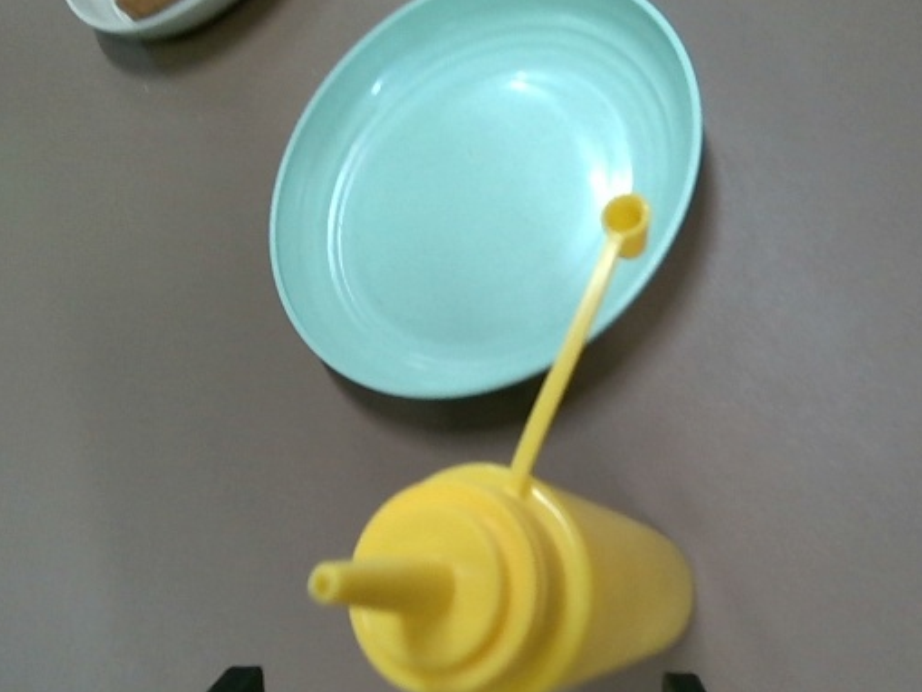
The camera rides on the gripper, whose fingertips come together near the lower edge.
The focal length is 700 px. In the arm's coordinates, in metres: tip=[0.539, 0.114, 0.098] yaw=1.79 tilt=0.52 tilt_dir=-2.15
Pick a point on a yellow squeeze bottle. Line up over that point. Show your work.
Yellow squeeze bottle: pixel (493, 586)
Going straight down, the gripper lands at: (590, 659)
Error right in the image ≈ 0.026 m (measured in the arm's xy plane; from this camera angle, the point appears left of the landing spot)
Error up in the image ≈ 0.022 m
Image right, in the arm's axes = (cos(yaw), sin(yaw)) = (cos(1.79), sin(1.79)) = (-0.217, 0.976)
Image up, in the arm's axes = (-sin(yaw), cos(yaw)) = (-0.976, -0.217)
Move = error right × image right + error up × image up = 0.026 × (-0.217, 0.976) + 0.022 × (-0.976, -0.217) = (-0.027, 0.021) m
New position = tip + move = (0.539, 0.114) + (-0.027, 0.021) = (0.512, 0.135) m
Length of the move = √((-0.027)² + 0.021²) = 0.034 m
Already lined up (within 0.02 m)? 0.034 ≥ 0.02, so no
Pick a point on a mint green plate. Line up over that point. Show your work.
Mint green plate: pixel (461, 151)
Going straight down, the gripper lands at: (590, 659)
Error right in the image ≈ -0.051 m
Error up in the image ≈ 0.225 m
Image right, in the arm's axes = (cos(yaw), sin(yaw)) = (cos(1.79), sin(1.79)) = (-0.217, 0.976)
Image up, in the arm's axes = (-sin(yaw), cos(yaw)) = (-0.976, -0.217)
Move = error right × image right + error up × image up = -0.051 × (-0.217, 0.976) + 0.225 × (-0.976, -0.217) = (-0.209, -0.099) m
New position = tip + move = (0.539, 0.114) + (-0.209, -0.099) = (0.330, 0.015) m
Length of the move = √((-0.209)² + (-0.099)²) = 0.231 m
Already lined up (within 0.02 m)? 0.231 ≥ 0.02, so no
